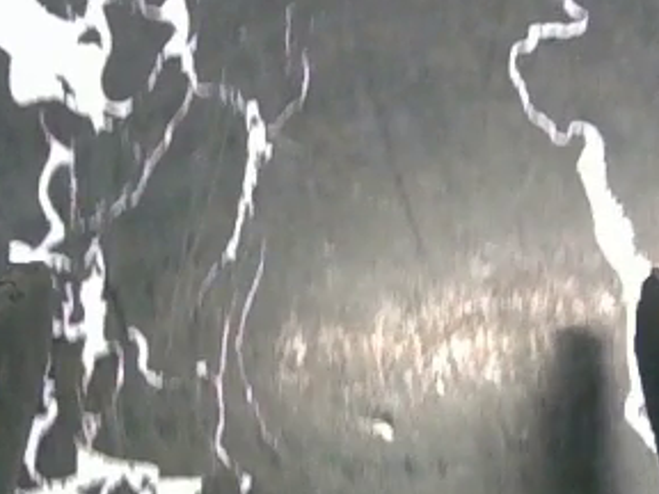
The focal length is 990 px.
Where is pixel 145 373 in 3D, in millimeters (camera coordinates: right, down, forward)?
(-29, 20, 159)

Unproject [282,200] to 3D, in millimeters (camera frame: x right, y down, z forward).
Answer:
(-8, -8, 167)

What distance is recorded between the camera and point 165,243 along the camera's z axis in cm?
16.4

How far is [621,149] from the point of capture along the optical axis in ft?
0.564

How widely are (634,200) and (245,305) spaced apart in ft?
0.226

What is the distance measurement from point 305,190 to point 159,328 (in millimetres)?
33

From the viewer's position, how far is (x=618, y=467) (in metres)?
0.159

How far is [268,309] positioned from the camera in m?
0.162

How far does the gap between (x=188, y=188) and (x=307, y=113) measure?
0.079 ft

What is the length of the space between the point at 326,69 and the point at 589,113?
0.155 ft

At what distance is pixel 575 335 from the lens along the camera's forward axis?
16.4 cm

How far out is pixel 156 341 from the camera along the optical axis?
0.525 feet

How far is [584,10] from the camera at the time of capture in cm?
17.8

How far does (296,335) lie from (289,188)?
25 millimetres

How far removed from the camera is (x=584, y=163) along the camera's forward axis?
0.171 meters

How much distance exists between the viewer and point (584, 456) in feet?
0.522

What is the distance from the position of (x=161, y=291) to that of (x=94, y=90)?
37 millimetres

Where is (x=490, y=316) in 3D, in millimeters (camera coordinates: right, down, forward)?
(27, 11, 164)

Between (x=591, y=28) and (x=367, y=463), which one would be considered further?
(x=591, y=28)
